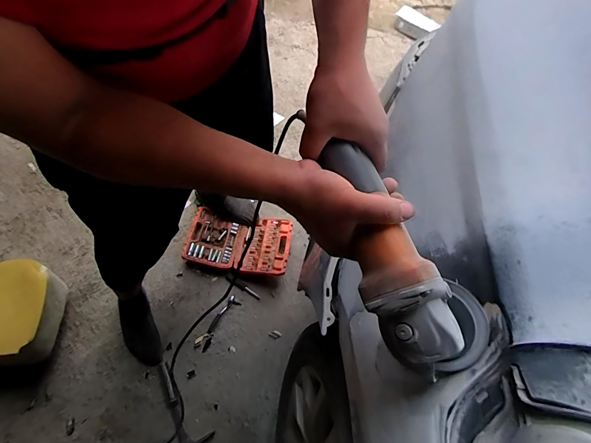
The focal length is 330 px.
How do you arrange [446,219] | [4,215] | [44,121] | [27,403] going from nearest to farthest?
[44,121], [446,219], [27,403], [4,215]

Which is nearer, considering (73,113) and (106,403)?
(73,113)

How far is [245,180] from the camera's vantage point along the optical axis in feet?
1.13

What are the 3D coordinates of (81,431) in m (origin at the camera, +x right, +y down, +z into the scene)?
(-0.625, 0.613, 0.902)

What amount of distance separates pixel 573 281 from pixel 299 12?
226.9 centimetres

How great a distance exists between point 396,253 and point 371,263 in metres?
0.03

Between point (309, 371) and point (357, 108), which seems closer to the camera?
point (357, 108)

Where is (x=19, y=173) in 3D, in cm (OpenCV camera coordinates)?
(-117.8, -20.5, 128.8)

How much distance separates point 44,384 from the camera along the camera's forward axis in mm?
956

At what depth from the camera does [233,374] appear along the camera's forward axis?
108.6 cm

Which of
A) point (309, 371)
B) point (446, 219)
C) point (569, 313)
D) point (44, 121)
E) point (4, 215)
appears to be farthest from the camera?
point (4, 215)

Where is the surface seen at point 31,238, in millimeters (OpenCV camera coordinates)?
(-1025, 66, 1177)

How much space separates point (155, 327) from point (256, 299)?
366 mm

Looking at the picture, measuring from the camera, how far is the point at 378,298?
12.72 inches

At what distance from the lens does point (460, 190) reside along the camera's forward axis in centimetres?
44.7

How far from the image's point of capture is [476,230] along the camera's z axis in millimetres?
406

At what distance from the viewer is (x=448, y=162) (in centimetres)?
47.9

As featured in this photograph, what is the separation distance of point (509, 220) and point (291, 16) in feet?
7.15

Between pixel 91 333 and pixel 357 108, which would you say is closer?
pixel 357 108

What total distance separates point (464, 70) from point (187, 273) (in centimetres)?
104.3

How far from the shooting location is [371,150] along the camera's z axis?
375 mm

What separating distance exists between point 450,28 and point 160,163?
54.5 cm

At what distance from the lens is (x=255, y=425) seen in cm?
102.3
